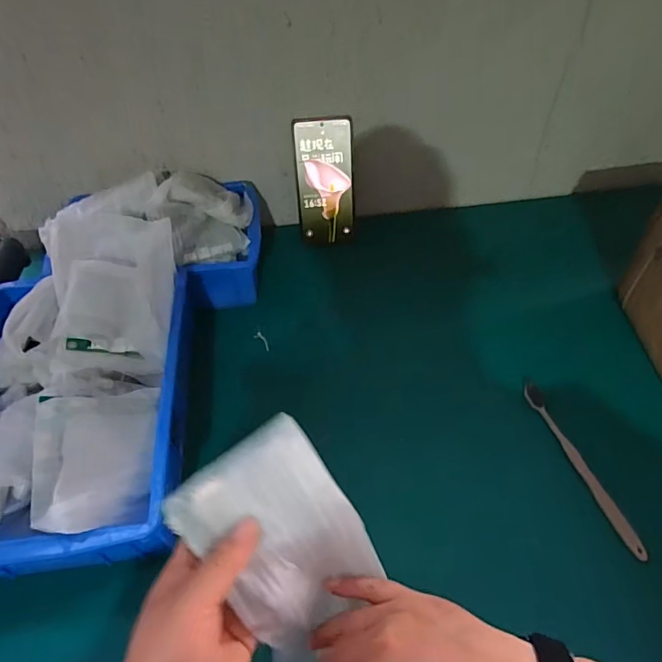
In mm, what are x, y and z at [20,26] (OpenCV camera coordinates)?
(-315, -309, 479)

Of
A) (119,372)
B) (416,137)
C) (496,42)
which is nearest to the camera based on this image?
(119,372)

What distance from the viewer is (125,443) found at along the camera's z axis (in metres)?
0.368

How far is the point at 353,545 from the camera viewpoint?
1.013ft

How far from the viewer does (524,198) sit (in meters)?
0.726

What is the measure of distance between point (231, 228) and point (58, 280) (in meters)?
0.194

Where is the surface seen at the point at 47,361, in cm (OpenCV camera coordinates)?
(-24.2, 2.6, 40.2)

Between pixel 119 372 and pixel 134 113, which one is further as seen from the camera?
pixel 134 113

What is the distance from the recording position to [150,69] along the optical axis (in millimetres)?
525

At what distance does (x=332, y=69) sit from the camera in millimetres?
548

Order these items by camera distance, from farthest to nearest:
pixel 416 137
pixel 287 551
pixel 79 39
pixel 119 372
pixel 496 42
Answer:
pixel 416 137, pixel 496 42, pixel 79 39, pixel 119 372, pixel 287 551

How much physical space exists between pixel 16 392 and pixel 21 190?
0.315m

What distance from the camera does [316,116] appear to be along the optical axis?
1.895 ft

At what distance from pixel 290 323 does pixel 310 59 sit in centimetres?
30.2

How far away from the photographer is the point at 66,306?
417 millimetres

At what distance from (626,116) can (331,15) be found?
432 mm

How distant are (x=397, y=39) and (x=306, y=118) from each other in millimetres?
134

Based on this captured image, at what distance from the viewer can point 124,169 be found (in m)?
0.605

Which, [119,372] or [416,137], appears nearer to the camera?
[119,372]

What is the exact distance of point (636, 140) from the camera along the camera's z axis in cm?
67.3

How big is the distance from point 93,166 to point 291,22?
11.83 inches

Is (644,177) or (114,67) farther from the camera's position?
(644,177)

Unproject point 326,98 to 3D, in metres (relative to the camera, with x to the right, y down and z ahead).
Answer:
(-0.005, -0.280, 0.568)
